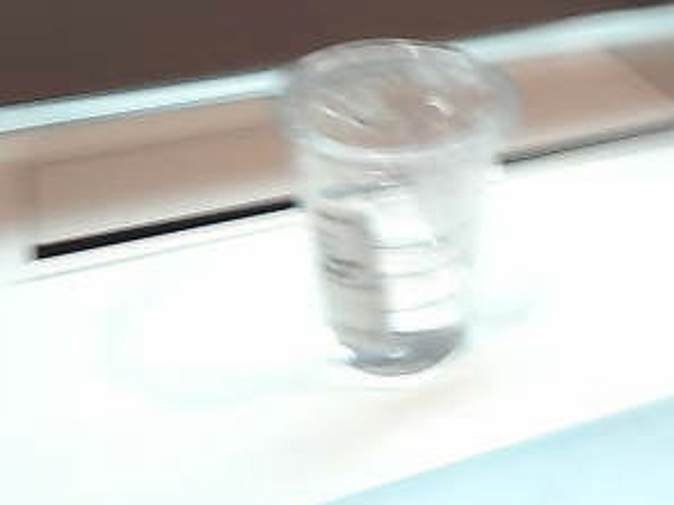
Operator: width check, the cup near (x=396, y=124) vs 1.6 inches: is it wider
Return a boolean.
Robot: True
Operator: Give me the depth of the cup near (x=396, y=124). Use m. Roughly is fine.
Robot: 0.38 metres.
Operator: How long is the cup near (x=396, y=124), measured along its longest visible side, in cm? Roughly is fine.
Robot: 13 centimetres.
